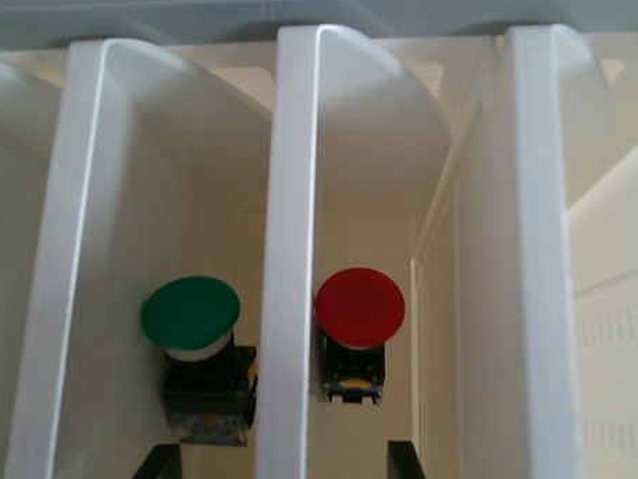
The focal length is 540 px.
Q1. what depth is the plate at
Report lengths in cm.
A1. Not in the image.

